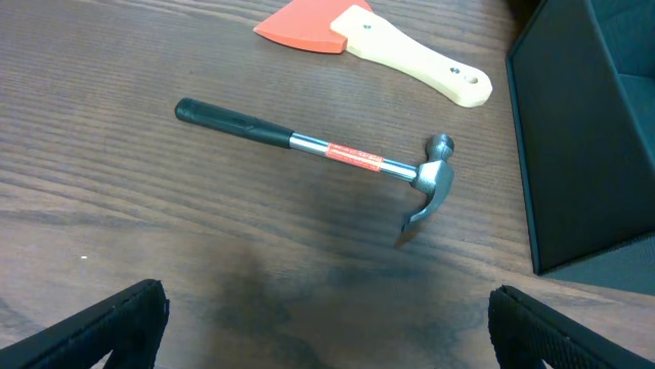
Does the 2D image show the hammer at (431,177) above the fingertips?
yes
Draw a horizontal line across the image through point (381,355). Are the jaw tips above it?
yes
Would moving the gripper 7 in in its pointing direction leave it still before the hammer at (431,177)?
no
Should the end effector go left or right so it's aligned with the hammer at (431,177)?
right
